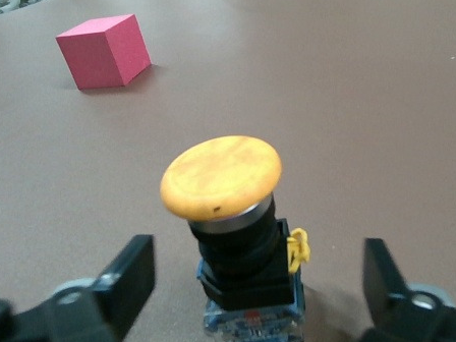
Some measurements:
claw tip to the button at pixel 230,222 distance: 6.3 cm
